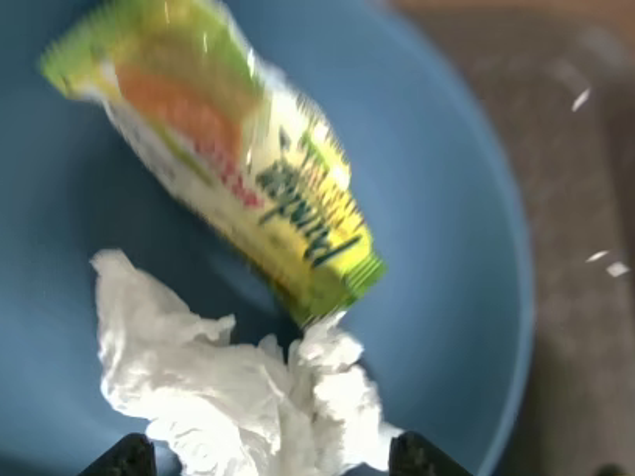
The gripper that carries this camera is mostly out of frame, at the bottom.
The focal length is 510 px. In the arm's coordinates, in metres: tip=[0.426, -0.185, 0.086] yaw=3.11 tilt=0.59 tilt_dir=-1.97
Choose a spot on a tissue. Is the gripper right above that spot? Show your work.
Tissue: at (266, 420)
Spot straight below the gripper: (221, 413)
Offset right in the image: about 0.013 m
Offset up in the image: about -0.003 m
Image right, in the arm's axes = (cos(yaw), sin(yaw)) = (cos(3.11), sin(3.11)) = (-1.000, 0.032)
Image up, in the arm's axes = (-sin(yaw), cos(yaw)) = (-0.032, -1.000)
Move = offset right * image right + offset up * image up = 0.013 * (-1.000, 0.032) + (-0.003) * (-0.032, -1.000) = (-0.013, 0.003) m
Target = tip + move = (0.426, -0.185) + (-0.013, 0.003) = (0.413, -0.182) m
Distance to move = sqrt((-0.013)^2 + 0.003^2) = 0.013 m
Lined up (within 0.02 m)? 0.013 < 0.02, so yes
